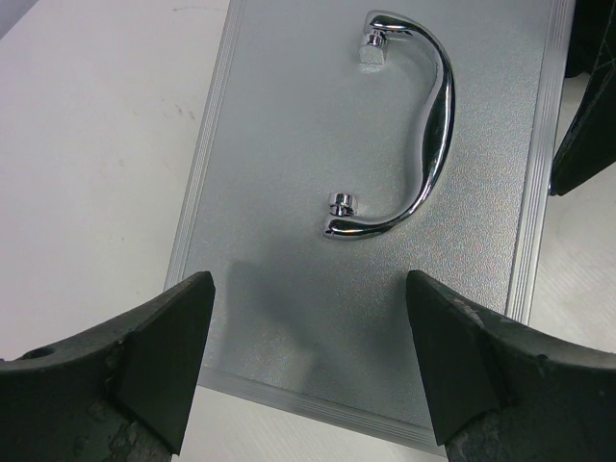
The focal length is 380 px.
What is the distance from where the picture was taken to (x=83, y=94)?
1.316ft

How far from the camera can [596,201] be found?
0.924ft

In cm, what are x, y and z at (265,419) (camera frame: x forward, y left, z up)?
(31.4, 4.1, -15.9)

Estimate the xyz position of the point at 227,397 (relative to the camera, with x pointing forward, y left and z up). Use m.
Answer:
(0.323, 0.074, -0.144)

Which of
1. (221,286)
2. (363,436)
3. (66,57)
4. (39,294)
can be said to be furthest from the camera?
(66,57)

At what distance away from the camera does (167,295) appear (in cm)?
11.4

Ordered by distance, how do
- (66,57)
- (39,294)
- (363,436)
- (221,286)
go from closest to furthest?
(221,286), (363,436), (39,294), (66,57)

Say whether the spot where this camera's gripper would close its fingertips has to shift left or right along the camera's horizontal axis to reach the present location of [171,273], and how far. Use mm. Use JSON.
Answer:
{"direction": "left", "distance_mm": 63}

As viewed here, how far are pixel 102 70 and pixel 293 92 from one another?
33.5cm

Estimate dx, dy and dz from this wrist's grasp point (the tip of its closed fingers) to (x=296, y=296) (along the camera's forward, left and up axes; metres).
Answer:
(0.010, 0.005, -0.009)

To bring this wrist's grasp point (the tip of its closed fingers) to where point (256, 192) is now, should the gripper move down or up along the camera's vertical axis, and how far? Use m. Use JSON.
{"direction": "up", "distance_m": 0.036}

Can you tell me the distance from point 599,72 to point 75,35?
19.24 inches

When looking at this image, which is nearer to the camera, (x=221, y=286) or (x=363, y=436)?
(x=221, y=286)

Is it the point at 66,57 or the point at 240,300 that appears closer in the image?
the point at 240,300

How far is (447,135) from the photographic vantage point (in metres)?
0.146

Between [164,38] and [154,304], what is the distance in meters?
0.374

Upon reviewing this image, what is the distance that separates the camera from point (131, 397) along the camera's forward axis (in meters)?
0.081

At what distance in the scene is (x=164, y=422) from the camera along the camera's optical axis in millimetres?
98

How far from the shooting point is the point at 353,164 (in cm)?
16.1

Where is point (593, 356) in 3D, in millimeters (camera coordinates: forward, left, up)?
(68, -51, -23)

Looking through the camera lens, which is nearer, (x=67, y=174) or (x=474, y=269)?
(x=474, y=269)

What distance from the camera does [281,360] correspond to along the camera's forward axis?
0.158m

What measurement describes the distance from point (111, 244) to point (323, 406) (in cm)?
30.4

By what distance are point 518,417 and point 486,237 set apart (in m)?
0.089

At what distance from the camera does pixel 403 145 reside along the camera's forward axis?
15.6 centimetres

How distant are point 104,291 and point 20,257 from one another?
0.372 ft

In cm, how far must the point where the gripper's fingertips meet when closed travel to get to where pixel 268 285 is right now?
2.2
